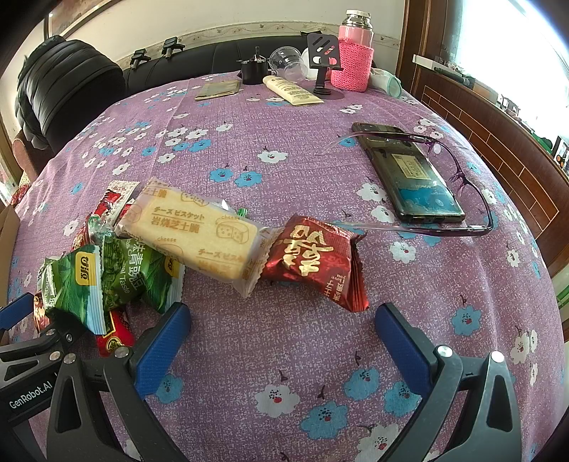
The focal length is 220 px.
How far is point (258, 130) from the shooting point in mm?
228

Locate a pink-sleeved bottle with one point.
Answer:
(352, 53)

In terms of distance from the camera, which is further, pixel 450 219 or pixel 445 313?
pixel 450 219

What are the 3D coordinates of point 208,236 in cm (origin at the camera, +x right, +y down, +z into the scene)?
(-3.9, -0.2, 10.8)

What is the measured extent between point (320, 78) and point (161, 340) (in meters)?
0.442

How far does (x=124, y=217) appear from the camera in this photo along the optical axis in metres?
0.102

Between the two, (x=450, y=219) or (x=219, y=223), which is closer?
(x=219, y=223)

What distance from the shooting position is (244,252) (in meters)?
0.110

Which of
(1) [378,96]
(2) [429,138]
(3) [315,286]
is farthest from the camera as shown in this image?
(1) [378,96]

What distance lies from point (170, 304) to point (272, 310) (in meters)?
0.058

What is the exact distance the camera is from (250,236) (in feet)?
0.380

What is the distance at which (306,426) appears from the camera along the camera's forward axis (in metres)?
0.075

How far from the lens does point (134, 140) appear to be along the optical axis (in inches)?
9.45

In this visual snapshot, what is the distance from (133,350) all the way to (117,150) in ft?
0.992

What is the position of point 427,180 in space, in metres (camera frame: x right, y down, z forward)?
(0.136, -0.057, 0.168)

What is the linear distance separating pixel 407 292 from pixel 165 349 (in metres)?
0.134

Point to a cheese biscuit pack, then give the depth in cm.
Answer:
(199, 231), 10.8 cm

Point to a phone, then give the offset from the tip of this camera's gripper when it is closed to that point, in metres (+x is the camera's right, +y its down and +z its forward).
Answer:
(409, 174), offset (0.116, -0.098, 0.043)

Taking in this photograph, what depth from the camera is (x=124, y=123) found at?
305 millimetres

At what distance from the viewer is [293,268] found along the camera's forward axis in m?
0.098
